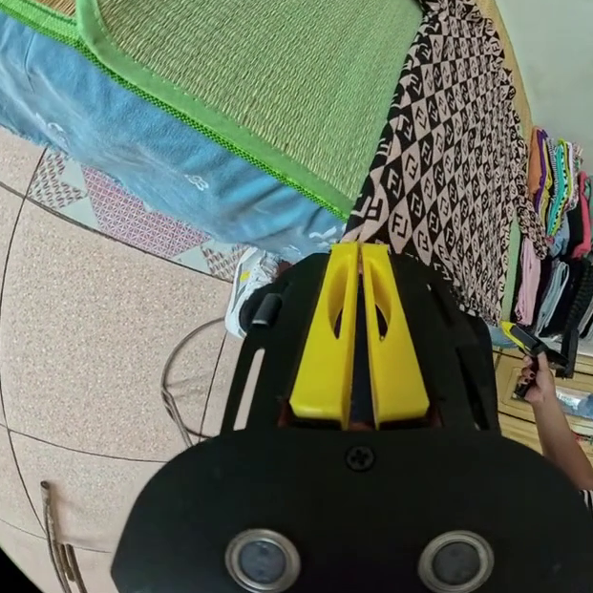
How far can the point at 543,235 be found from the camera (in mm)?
715

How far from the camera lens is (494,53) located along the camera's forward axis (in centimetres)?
32.7

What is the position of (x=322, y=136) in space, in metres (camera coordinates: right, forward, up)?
(0.016, 0.190, 0.127)

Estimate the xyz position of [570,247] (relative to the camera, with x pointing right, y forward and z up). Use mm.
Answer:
(1382, 868, 198)

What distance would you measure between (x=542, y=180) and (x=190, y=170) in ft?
3.823

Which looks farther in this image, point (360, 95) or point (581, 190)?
point (581, 190)

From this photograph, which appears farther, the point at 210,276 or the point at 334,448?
the point at 210,276

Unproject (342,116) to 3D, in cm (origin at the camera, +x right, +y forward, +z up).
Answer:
(3.3, 19.6, 15.4)

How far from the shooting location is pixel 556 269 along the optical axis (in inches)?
34.46

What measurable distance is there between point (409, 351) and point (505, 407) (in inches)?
73.77

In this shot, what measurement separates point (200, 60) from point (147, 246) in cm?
56.3

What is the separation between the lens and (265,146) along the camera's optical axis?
0.168m

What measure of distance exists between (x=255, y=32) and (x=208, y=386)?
0.837m

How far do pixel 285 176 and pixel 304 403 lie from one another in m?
0.161

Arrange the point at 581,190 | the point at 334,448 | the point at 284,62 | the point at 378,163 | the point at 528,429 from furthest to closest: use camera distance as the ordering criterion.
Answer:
the point at 528,429
the point at 581,190
the point at 378,163
the point at 284,62
the point at 334,448

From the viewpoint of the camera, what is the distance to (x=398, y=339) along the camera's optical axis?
0.077 m

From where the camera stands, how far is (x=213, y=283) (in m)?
0.719

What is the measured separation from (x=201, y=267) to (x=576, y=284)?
61.72 inches

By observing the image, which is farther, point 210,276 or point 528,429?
point 528,429

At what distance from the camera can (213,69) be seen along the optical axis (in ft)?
0.429

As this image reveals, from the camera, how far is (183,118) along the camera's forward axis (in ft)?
0.441

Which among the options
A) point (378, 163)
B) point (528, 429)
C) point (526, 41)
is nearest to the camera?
point (378, 163)

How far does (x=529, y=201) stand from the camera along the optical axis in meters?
0.671
